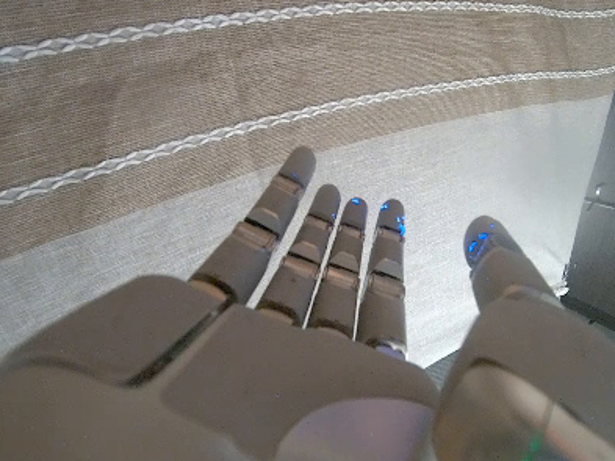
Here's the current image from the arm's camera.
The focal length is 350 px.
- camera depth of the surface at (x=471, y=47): 54.5 centimeters
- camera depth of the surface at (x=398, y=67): 49.9 centimeters
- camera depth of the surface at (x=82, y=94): 38.0 centimeters
